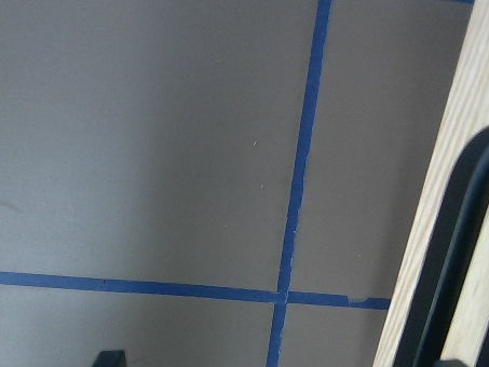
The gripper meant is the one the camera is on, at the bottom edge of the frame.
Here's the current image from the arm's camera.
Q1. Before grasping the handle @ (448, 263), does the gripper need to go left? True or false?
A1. false

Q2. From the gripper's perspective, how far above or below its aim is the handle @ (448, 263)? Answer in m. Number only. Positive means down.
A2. -0.037

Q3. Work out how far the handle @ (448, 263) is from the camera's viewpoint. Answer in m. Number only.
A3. 0.133

